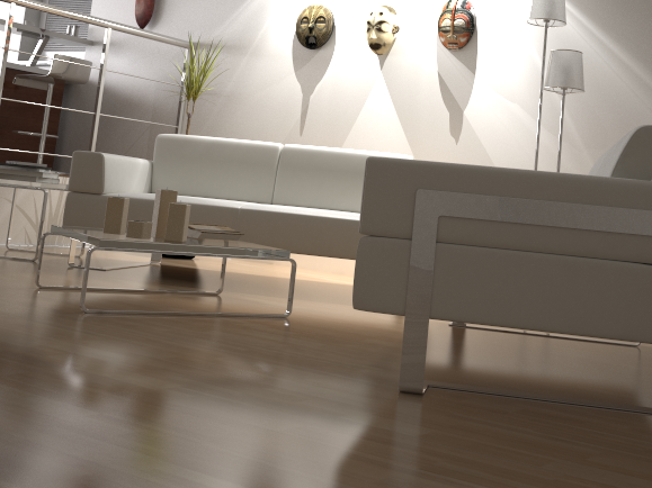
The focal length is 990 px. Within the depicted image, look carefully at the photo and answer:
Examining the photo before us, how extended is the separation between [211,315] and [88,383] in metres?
1.38

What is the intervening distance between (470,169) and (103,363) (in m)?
1.04

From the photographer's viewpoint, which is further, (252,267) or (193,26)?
(193,26)

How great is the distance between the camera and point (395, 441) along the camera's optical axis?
2.04 metres

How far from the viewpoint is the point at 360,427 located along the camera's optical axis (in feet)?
6.98

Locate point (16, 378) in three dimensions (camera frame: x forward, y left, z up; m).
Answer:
(2.32, 0.68, -0.29)

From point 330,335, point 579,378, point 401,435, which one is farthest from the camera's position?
point 330,335

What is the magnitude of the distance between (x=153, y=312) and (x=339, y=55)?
3208 mm

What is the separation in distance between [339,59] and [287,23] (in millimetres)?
538

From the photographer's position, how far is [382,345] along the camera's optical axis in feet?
11.0

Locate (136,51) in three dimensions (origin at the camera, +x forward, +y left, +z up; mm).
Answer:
(7518, 1452, 1470)

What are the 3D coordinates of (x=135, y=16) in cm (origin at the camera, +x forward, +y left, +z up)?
(744, 146, 173)

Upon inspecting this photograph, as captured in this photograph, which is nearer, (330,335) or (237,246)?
(330,335)

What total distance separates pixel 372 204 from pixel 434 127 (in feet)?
11.4

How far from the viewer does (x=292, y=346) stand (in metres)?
3.14

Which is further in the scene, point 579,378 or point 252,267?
point 252,267

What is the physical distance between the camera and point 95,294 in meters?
4.06

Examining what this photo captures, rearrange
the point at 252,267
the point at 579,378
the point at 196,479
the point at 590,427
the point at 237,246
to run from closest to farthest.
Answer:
the point at 196,479
the point at 590,427
the point at 579,378
the point at 237,246
the point at 252,267

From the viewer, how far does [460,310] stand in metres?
2.51

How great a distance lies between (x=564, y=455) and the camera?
6.67 ft

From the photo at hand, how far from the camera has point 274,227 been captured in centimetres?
478

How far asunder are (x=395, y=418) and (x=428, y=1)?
13.8 feet

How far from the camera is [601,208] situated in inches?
95.6
